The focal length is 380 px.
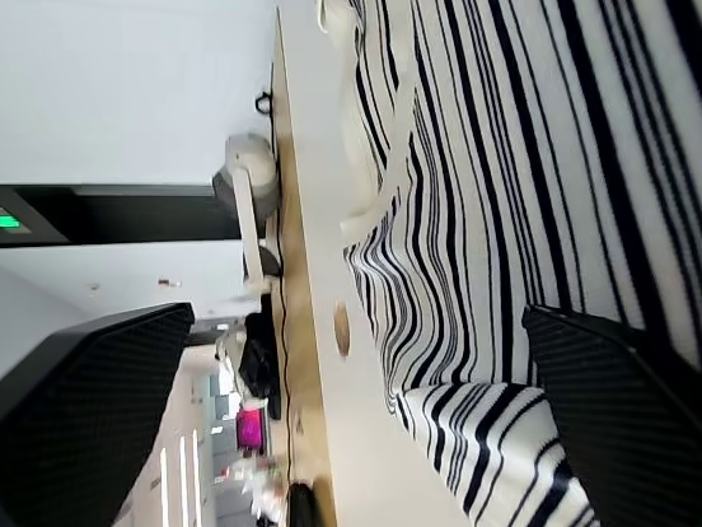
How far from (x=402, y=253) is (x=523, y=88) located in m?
0.084

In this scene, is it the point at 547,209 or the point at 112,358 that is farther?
the point at 547,209

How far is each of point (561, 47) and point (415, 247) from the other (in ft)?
0.287

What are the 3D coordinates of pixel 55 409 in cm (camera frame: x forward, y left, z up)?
(5.5, 4.2, -2.1)

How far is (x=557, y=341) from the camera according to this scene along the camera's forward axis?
0.072 meters

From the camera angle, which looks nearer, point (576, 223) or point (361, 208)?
point (576, 223)

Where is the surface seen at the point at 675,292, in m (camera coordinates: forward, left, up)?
(0.076, -0.067, -0.006)

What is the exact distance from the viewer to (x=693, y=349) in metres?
0.072

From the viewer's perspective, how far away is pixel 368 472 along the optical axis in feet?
0.854

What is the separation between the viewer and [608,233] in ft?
0.297

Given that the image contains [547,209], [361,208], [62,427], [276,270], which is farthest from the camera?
[276,270]

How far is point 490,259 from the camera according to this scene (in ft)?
0.416

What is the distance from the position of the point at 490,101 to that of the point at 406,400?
12.6 cm

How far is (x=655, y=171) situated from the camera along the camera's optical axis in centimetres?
8.1

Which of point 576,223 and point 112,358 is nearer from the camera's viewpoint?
point 112,358

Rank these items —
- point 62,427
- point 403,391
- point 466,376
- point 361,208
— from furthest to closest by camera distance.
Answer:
1. point 361,208
2. point 403,391
3. point 466,376
4. point 62,427

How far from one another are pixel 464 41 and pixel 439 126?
0.028 meters

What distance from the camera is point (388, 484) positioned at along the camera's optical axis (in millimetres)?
224

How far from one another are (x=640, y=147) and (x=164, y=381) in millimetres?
112

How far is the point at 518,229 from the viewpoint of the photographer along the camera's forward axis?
0.116m

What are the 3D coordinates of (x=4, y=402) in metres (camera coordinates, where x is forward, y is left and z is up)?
(0.051, 0.046, -0.019)

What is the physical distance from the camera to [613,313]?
89 mm

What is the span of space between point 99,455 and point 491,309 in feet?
0.361
